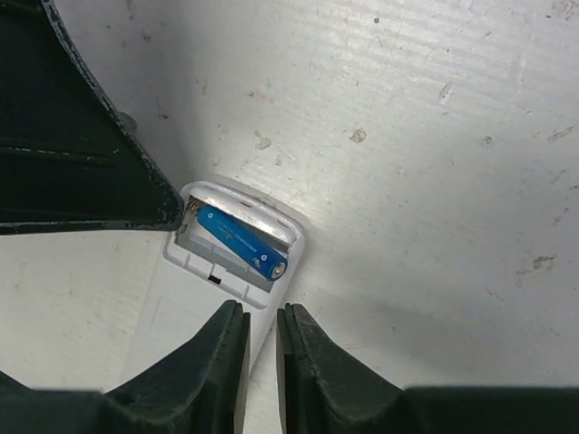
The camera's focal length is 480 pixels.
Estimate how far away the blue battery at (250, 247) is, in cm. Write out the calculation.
Physical size ≈ 4.1 cm
Edge pixels: (201, 207), (283, 274)
Size in the image = sqrt((283 - 201)^2 + (274 - 207)^2) = 106 px
Depth = focal length * physical size / size in the image = 480 * 4.1 / 106 = 18.6 cm
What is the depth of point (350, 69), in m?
0.168
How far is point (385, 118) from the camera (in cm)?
16.8
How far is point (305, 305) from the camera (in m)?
0.196
